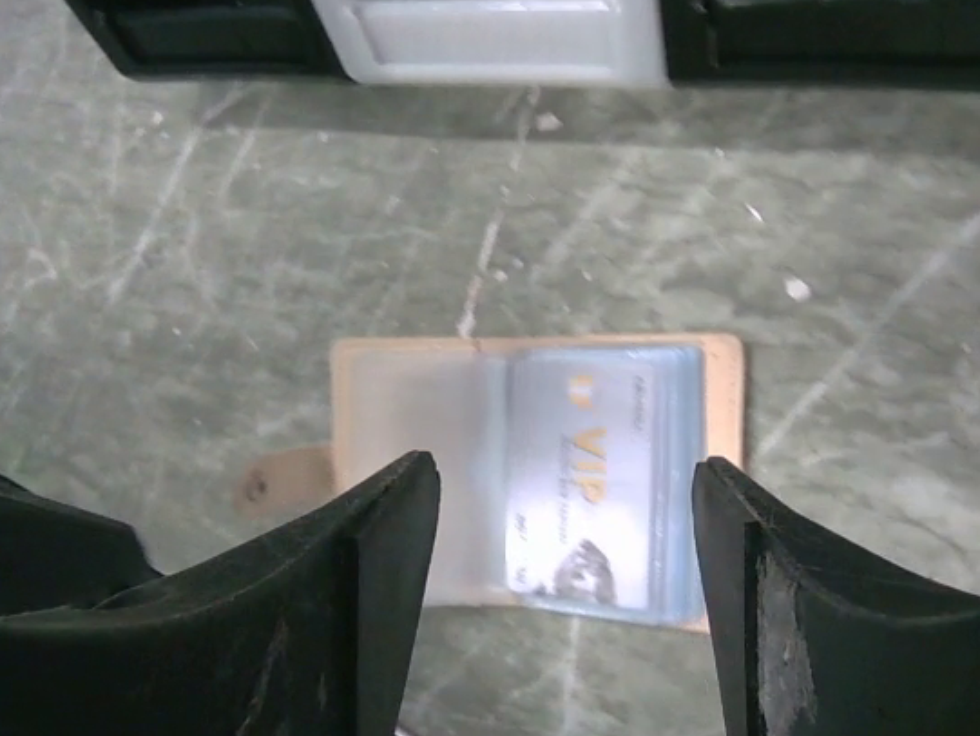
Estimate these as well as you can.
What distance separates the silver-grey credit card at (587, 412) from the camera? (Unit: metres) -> Roughly 0.254 m
